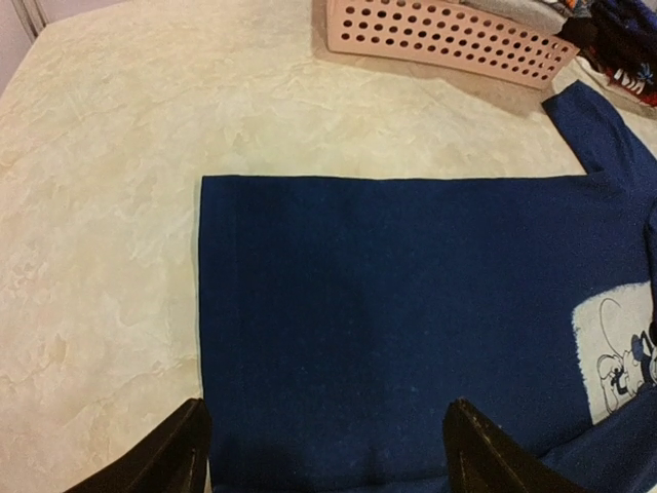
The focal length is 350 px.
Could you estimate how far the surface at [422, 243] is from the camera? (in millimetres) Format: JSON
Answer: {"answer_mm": 235}
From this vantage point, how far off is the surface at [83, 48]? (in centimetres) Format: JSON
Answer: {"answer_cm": 31.1}
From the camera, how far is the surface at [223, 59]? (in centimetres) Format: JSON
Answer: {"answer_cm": 30.6}
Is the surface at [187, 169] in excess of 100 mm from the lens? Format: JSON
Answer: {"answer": true}
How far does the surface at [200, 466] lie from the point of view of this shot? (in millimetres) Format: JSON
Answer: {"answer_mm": 82}
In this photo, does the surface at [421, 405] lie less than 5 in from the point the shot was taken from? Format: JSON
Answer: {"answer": false}
